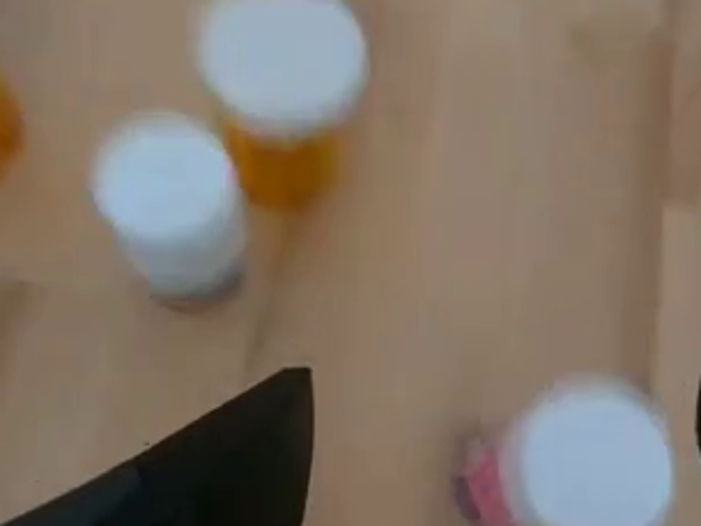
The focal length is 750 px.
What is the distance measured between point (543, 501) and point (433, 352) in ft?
0.303

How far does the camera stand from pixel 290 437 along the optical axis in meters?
0.094

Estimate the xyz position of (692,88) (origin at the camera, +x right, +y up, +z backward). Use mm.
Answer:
(145, 74, -301)

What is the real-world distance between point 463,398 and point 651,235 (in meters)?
0.101

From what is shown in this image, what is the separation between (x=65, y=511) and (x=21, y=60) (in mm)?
242

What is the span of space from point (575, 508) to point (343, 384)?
0.100m

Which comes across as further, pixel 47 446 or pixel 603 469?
pixel 47 446

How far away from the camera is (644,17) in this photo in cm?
31.0

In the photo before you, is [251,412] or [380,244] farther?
[380,244]

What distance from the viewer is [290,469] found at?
9.4 centimetres

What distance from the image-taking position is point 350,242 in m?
0.265

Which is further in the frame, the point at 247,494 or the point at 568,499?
the point at 568,499

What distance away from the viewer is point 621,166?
285 mm

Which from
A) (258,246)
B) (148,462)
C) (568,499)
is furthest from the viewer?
(258,246)

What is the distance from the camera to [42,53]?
0.275 metres

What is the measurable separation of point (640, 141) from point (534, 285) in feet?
0.263

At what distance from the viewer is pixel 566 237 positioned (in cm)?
27.4

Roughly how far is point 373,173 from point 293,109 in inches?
2.99

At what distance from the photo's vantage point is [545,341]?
0.853 ft

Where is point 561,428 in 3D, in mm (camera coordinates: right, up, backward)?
(51, -40, -173)

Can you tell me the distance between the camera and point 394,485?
0.240 metres

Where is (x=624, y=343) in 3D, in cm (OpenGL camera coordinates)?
(10.1, -3.0, -26.2)

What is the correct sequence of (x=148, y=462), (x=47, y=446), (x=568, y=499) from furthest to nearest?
(x=47, y=446)
(x=568, y=499)
(x=148, y=462)
